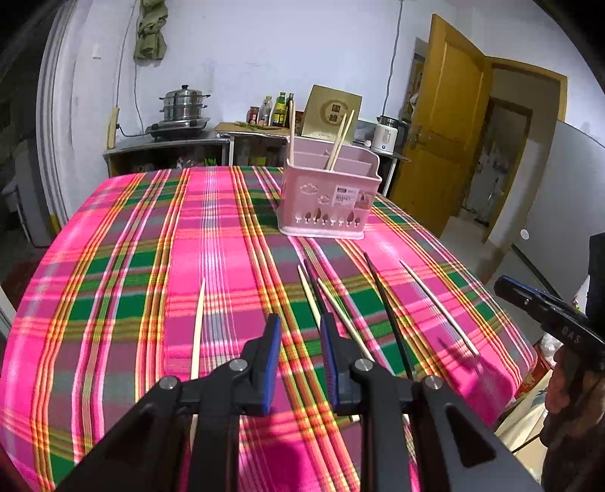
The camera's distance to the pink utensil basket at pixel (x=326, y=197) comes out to 332 millimetres.
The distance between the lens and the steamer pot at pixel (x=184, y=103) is 945 millimetres.
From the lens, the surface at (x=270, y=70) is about 1162 millimetres away.
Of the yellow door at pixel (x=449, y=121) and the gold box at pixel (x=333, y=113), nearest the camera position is the gold box.
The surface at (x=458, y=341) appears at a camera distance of 233 millimetres.
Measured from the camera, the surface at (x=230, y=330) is 210 millimetres away.
